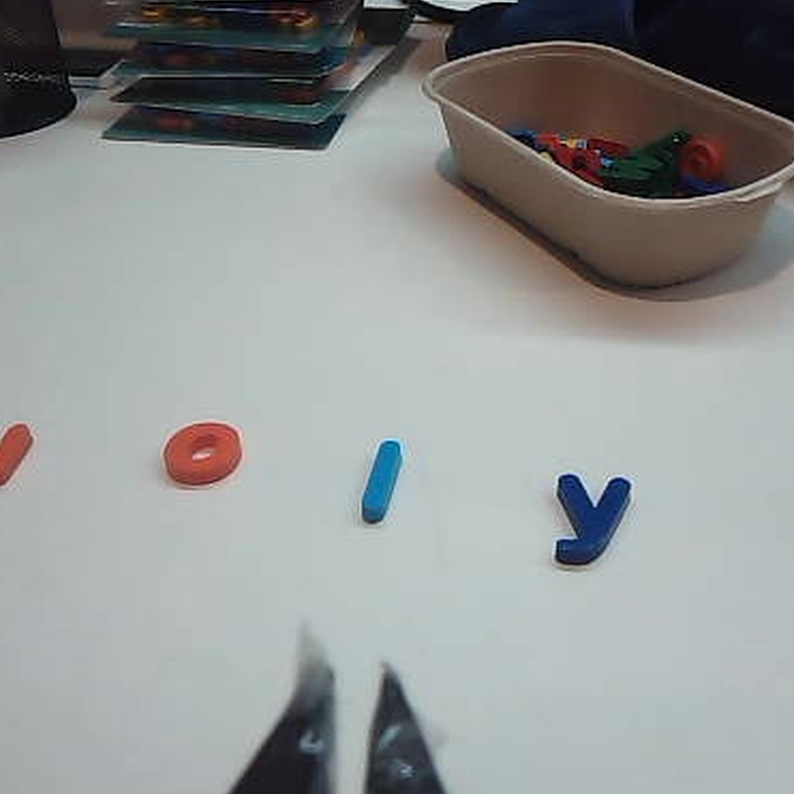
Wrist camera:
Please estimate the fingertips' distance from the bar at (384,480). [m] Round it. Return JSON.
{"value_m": 0.21}

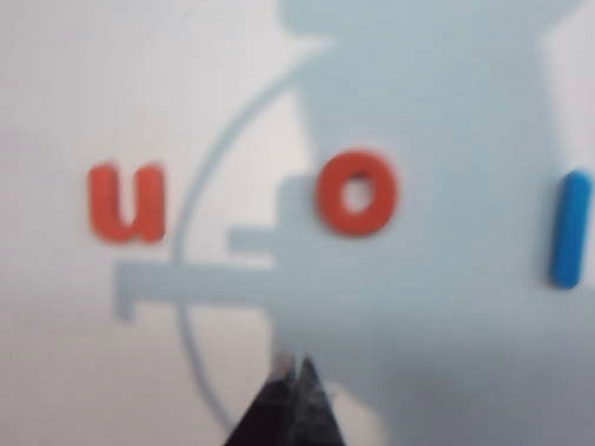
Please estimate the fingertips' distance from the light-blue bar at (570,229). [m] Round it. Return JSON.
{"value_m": 0.09}

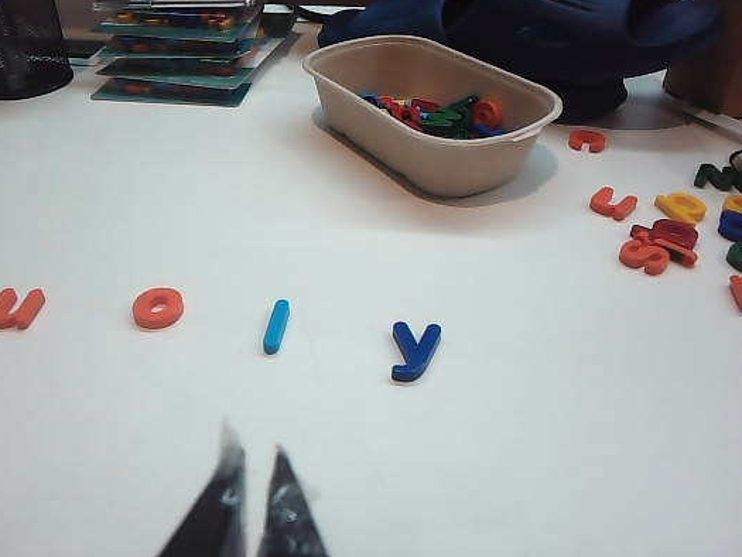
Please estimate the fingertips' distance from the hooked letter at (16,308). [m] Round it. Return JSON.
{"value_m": 0.27}

